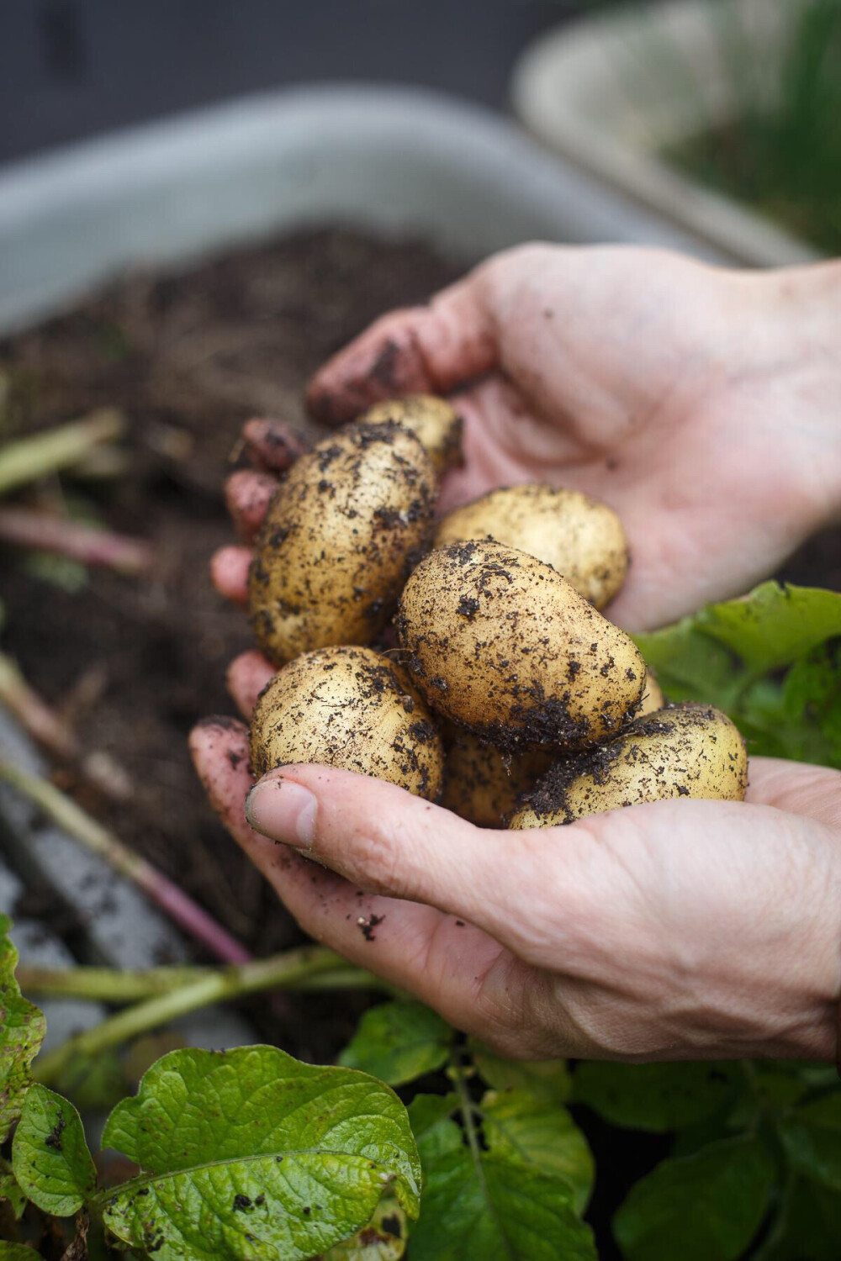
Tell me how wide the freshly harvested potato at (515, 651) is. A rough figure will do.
roughly 4 cm
